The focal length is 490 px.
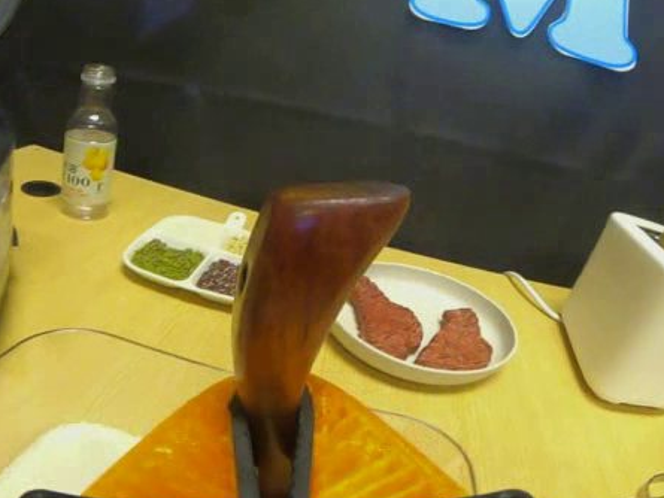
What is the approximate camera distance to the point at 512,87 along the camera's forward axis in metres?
0.618

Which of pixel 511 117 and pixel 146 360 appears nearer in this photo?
pixel 146 360

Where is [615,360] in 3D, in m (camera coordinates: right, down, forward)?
(0.281, 0.135, 0.401)

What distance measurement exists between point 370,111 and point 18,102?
0.600m

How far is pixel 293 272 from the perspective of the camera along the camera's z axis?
93 millimetres

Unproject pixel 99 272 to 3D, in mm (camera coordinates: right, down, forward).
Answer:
(-233, 33, 442)

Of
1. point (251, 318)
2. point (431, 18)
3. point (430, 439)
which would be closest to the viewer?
point (251, 318)

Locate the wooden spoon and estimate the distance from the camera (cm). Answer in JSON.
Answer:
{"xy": [302, 273], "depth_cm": 9.3}

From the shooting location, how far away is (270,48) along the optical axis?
61.6 centimetres

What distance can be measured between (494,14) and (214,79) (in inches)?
16.89

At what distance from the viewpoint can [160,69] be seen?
63.3cm

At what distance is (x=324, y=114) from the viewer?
656mm

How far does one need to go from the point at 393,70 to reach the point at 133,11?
40.6 cm

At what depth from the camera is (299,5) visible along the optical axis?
585mm

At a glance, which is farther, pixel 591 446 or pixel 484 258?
pixel 484 258

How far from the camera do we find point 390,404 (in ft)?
1.211

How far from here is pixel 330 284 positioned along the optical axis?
96 mm

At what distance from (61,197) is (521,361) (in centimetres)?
57.1
